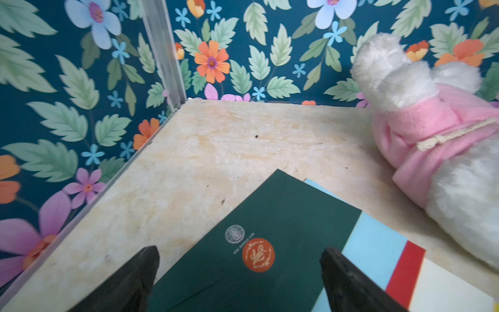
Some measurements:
Input: Relative to where the hand is now, is the round orange seal sticker left or right? Use a full sentence.
Output: The lateral correction needed for the round orange seal sticker is to the right.
Input: left/right distance from the fingertips to the dark green envelope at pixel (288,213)
(Unit: inches) Use a full sentence.
Output: In the left-right direction, the dark green envelope is displaced from the claw by 2 inches to the right.
Input: By how much should the gripper move forward to bring its tips level with the dark green envelope, in inches? Use a full sentence.
Output: The along-axis distance from the fingertips to the dark green envelope works out to 4 inches.
Input: Teleop check — nudging the hand 3 inches forward, would it still be short of the round orange seal sticker? Return a boolean.
Output: false
